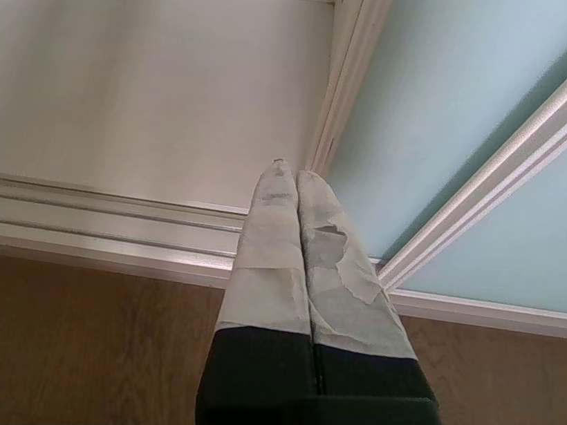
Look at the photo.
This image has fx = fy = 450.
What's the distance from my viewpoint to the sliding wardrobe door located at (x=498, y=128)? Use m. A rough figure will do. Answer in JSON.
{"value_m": 0.35}
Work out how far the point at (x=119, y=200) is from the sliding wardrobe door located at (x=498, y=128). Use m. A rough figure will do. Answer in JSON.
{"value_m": 0.51}
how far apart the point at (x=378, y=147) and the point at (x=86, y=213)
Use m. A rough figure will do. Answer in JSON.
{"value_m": 0.45}
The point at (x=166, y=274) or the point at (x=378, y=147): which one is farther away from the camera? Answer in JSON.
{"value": "point at (x=166, y=274)"}
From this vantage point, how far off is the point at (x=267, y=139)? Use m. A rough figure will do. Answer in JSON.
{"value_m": 0.72}
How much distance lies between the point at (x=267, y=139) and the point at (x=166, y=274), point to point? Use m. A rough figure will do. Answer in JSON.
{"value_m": 0.26}
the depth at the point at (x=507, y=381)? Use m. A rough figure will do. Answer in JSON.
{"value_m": 0.68}
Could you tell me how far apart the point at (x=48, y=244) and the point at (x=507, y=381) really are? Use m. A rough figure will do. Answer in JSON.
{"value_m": 0.70}
